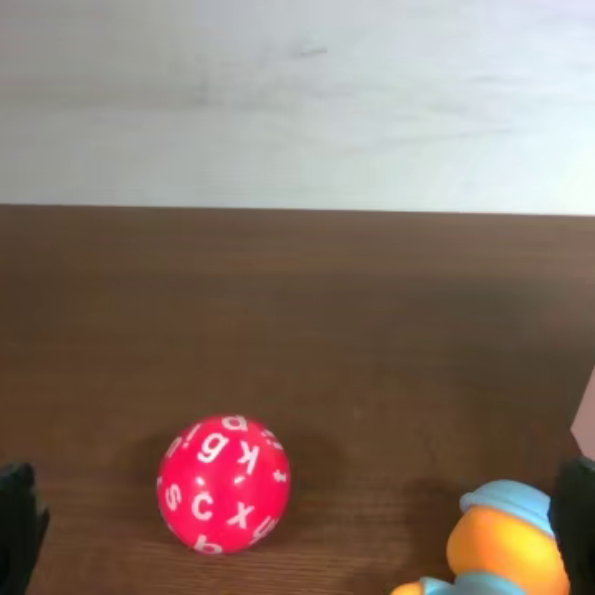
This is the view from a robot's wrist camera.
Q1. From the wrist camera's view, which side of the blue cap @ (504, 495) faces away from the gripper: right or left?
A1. Right.

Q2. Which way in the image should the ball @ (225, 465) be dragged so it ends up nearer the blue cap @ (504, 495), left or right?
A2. Right.

